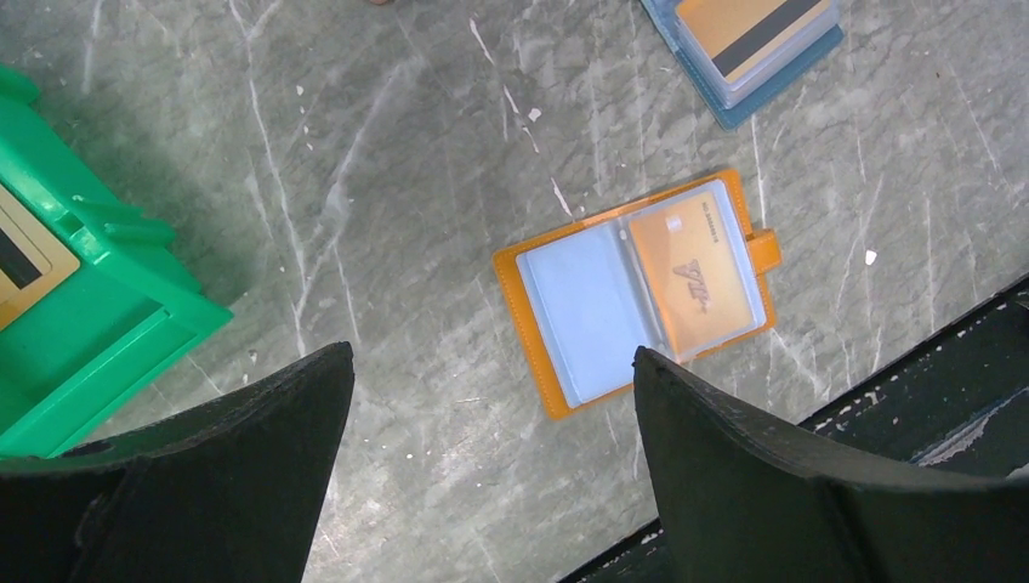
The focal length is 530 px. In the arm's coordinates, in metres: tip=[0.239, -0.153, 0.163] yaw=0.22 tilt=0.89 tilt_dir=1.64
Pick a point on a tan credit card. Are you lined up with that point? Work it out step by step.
Tan credit card: pixel (683, 249)
Spot straight below the gripper: (451, 322)
Gap right in the image ≈ 0.134 m
Gap up in the image ≈ 0.044 m
Image right, in the arm's axes = (cos(yaw), sin(yaw)) = (cos(0.22), sin(0.22)) = (0.976, 0.218)
Image up, in the arm's axes = (-sin(yaw), cos(yaw)) = (-0.218, 0.976)
Move = gap right × image right + gap up × image up = 0.134 × (0.976, 0.218) + 0.044 × (-0.218, 0.976) = (0.121, 0.072) m
Goal = tip + move = (0.239, -0.153) + (0.121, 0.072) = (0.360, -0.081) m
Distance to move = √(0.121² + 0.072²) = 0.141 m
Lined up (within 0.02 m)? 0.141 ≥ 0.02, so no
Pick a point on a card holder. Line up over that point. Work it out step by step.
Card holder: pixel (576, 278)
Spot straight below the gripper: (451, 322)
Gap right in the image ≈ 0.070 m
Gap up in the image ≈ 0.025 m
Image right, in the arm's axes = (cos(yaw), sin(yaw)) = (cos(0.22), sin(0.22)) = (0.976, 0.218)
Image up, in the arm's axes = (-sin(yaw), cos(yaw)) = (-0.218, 0.976)
Move = gap right × image right + gap up × image up = 0.070 × (0.976, 0.218) + 0.025 × (-0.218, 0.976) = (0.063, 0.040) m
Goal = tip + move = (0.239, -0.153) + (0.063, 0.040) = (0.302, -0.113) m
Distance to move = √(0.063² + 0.040²) = 0.075 m
Lined up already (within 0.02 m)? 0.075 ≥ 0.02, so no
